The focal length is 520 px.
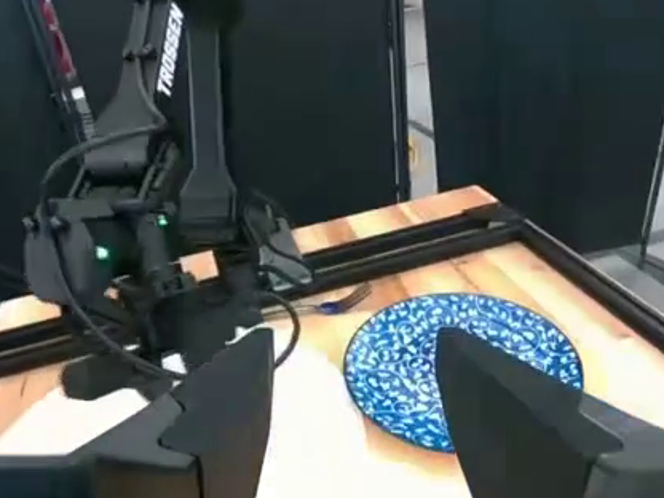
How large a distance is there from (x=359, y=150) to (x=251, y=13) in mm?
451

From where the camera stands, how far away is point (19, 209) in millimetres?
1244

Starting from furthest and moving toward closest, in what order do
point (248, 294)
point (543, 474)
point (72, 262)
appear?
point (248, 294), point (72, 262), point (543, 474)

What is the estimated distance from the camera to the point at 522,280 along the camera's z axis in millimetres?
622

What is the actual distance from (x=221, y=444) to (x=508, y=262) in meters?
0.641

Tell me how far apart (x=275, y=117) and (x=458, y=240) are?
75.9 centimetres

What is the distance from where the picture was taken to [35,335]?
623 mm

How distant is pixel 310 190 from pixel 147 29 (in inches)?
39.50

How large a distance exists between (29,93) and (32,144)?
0.120m

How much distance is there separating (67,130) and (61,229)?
3.162 feet

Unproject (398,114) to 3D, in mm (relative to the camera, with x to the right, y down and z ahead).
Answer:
(172, -355, 1381)

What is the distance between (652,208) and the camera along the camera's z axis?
6.001 feet

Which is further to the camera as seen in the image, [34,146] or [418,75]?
[418,75]

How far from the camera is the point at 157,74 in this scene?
441 mm

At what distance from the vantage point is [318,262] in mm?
696

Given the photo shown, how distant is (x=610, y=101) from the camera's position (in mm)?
1567

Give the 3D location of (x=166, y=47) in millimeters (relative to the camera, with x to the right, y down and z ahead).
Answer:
(-145, -177, 448)

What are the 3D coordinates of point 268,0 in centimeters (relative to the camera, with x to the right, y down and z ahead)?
(-14.3, -56.0, 116.6)

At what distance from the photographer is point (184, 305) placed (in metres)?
0.415

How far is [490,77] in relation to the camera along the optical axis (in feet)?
4.708

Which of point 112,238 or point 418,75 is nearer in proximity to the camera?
point 112,238

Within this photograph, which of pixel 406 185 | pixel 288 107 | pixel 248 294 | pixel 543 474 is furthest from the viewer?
pixel 406 185

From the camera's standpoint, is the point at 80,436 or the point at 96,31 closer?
the point at 80,436
